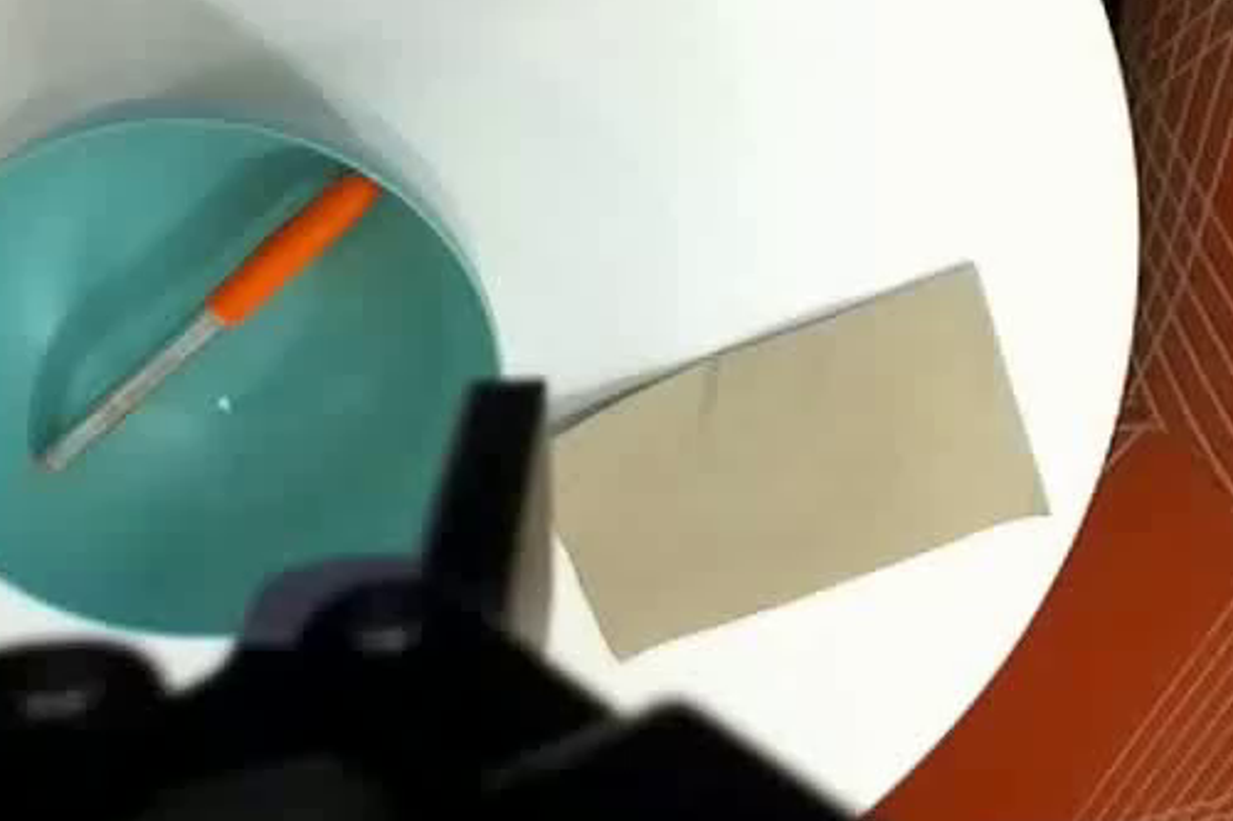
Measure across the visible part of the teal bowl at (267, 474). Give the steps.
Real size ≈ 15.8 cm
Edges: (71, 610), (279, 133)
Apparent size = √((279 − 71)² + (610 − 133)²) = 520 px
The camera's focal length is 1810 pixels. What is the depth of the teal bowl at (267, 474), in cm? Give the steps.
Depth = focal length × real size ÷ apparent size = 1810 × 15.8 ÷ 520 = 55.0 cm
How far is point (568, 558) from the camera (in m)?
0.64
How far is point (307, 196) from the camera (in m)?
0.56
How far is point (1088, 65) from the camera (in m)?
0.58
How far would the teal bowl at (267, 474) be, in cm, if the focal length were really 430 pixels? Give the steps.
Depth = focal length × real size ÷ apparent size = 430 × 15.8 ÷ 520 = 13.1 cm
